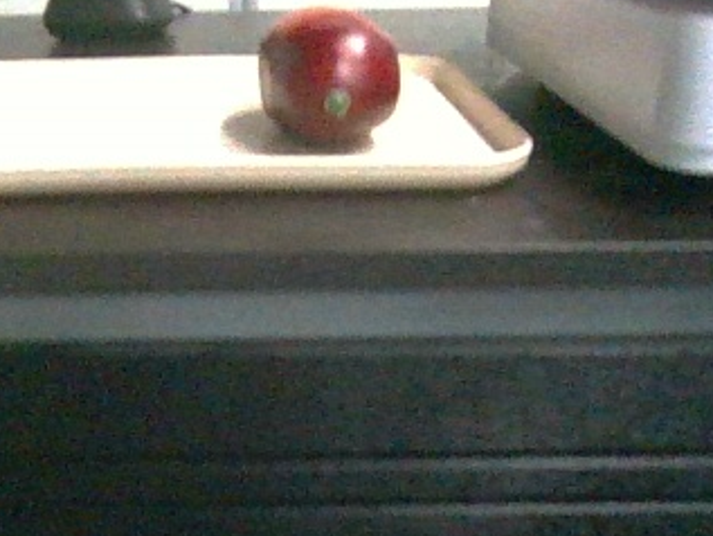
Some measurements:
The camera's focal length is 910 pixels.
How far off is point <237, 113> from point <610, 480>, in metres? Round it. About 0.26 m, straight-line.
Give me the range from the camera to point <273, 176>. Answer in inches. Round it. Around 15 in.
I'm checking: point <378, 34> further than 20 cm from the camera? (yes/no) yes
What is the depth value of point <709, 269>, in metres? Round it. Close to 0.33 m.
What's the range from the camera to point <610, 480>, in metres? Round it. Somewhere near 0.36 m.
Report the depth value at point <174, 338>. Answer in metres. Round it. About 0.33 m.
